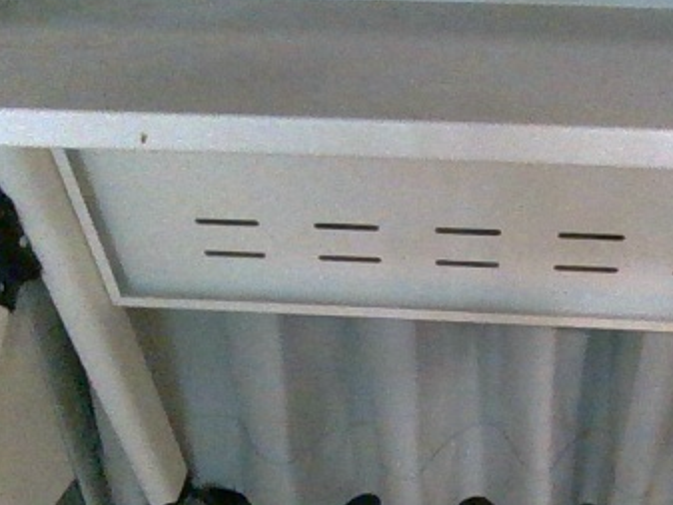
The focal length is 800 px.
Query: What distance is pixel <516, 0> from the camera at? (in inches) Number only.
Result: 19.5
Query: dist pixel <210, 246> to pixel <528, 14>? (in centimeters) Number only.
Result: 27.2
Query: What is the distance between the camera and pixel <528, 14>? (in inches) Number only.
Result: 19.9
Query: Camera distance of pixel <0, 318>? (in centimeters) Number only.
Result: 58.9
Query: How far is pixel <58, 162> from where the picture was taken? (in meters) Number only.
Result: 0.559
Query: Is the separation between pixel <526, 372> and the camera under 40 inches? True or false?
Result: True
